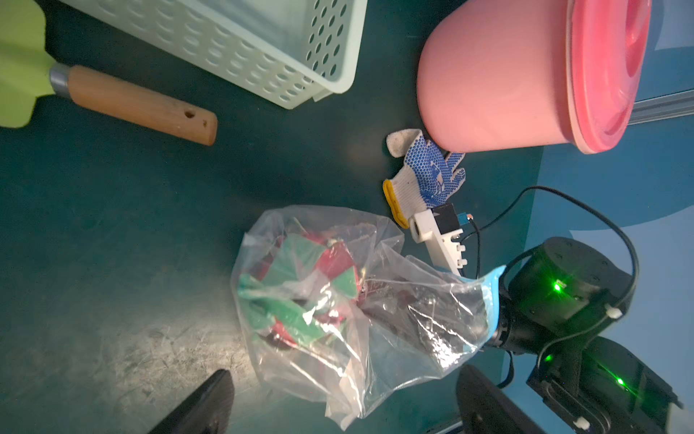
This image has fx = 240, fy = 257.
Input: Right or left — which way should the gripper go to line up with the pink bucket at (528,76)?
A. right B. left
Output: A.
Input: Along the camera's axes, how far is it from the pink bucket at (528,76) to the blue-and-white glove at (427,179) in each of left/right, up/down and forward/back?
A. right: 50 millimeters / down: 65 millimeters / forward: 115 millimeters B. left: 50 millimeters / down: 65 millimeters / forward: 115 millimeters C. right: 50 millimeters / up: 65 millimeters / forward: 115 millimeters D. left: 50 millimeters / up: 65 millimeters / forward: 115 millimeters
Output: B.
